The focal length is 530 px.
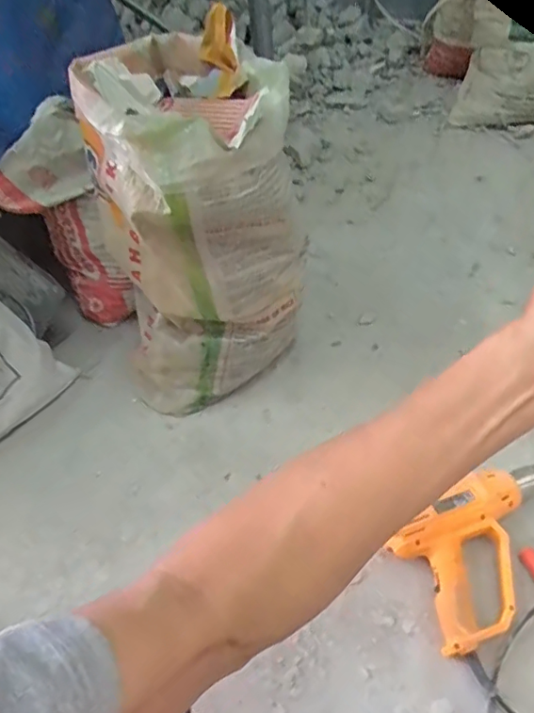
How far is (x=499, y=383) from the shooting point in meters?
0.298

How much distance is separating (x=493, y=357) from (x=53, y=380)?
0.845m

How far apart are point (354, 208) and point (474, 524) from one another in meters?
0.914

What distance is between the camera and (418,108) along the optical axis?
1815mm

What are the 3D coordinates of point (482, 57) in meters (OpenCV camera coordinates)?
(0.648, -0.896, 1.603)

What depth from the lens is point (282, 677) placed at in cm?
63.0

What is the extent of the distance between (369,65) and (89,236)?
1590 millimetres

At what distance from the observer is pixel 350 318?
102.7cm

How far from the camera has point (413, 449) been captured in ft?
0.982

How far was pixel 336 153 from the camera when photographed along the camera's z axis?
1.612 metres

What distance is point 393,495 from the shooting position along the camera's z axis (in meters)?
0.298

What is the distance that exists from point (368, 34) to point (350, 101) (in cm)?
68.0

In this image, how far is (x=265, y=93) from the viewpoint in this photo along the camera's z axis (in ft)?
2.160

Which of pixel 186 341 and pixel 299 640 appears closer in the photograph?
pixel 299 640

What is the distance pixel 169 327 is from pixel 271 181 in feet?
0.935

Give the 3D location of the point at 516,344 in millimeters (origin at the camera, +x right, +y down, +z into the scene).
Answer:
(142, -7, 300)

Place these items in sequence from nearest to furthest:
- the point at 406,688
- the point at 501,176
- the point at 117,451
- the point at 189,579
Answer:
the point at 189,579
the point at 406,688
the point at 117,451
the point at 501,176

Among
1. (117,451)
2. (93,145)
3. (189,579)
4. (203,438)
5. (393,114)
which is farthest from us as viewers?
(393,114)

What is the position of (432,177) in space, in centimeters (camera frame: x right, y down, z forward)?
(45.7, -49.2, 146.6)

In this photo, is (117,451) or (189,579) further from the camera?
(117,451)

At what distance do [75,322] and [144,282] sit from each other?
37.9cm

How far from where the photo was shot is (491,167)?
142.9 cm

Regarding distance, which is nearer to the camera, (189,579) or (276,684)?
(189,579)
